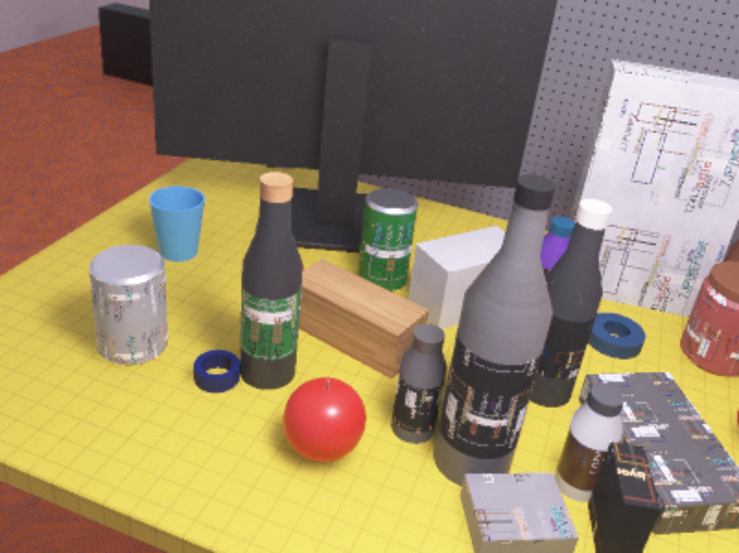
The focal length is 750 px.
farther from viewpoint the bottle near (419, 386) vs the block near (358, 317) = block
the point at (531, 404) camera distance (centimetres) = 81.7
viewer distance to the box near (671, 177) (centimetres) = 90.0
